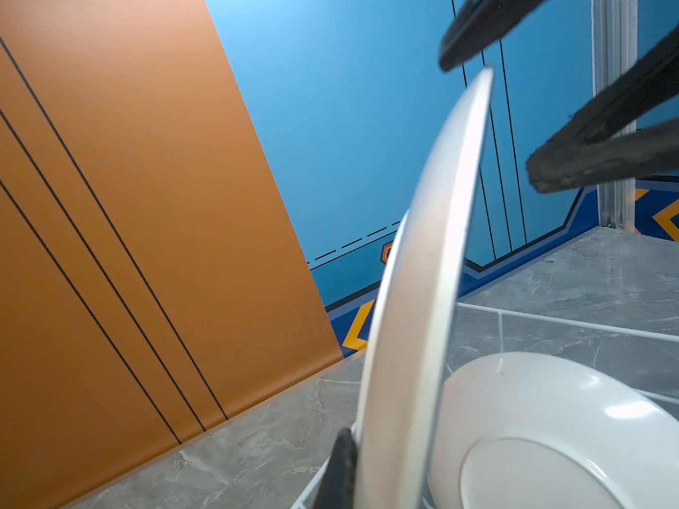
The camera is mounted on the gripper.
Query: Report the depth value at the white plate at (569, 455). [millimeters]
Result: 163 millimeters or so.
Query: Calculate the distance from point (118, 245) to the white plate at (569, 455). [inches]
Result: roughly 19.5 inches
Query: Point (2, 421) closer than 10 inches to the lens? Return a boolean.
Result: false
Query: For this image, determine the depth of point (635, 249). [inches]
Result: The depth is 19.5 inches.
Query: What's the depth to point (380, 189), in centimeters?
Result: I'd estimate 50.5 centimeters.
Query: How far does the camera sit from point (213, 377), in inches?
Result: About 20.2 inches.
